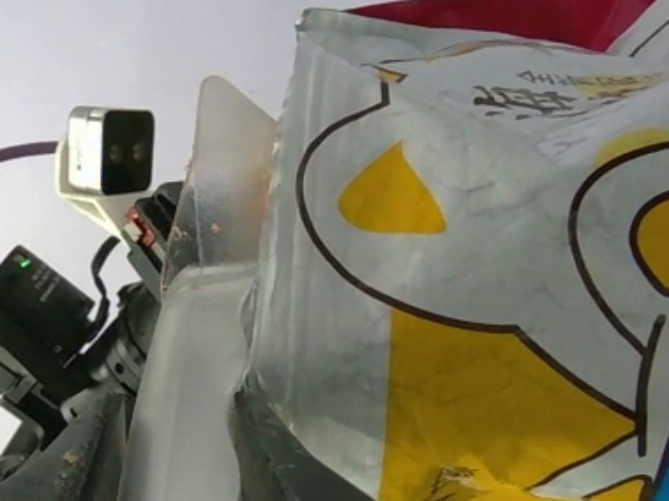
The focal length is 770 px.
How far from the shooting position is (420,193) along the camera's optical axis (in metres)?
0.16

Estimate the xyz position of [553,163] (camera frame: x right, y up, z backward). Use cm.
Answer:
(4.1, 1.6, -16.0)

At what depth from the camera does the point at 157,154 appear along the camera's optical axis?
87.3 centimetres

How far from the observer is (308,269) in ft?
0.50

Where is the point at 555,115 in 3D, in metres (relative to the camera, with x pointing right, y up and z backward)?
(0.048, 0.030, -0.189)

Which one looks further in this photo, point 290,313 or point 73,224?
point 73,224

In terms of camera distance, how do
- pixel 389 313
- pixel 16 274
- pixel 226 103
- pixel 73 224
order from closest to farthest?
1. pixel 389 313
2. pixel 226 103
3. pixel 16 274
4. pixel 73 224

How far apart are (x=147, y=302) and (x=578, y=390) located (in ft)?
0.85

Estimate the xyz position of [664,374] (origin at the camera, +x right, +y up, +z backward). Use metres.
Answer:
(0.058, -0.023, -0.149)

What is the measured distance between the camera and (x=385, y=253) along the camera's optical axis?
5.99 inches

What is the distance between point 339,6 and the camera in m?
0.88

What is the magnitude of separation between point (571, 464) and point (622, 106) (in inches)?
2.98

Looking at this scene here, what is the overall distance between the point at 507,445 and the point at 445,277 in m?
0.03

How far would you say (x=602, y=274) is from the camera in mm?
152

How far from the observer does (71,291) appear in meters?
0.39

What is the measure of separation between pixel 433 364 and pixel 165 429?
5.1 centimetres

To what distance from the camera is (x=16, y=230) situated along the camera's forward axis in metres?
0.88

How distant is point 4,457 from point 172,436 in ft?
1.08

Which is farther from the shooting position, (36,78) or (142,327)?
(36,78)

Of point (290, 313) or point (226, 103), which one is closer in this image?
point (290, 313)

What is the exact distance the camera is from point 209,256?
16.8 cm

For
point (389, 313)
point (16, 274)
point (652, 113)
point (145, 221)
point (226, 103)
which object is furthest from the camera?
point (16, 274)

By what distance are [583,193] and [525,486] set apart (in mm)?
57
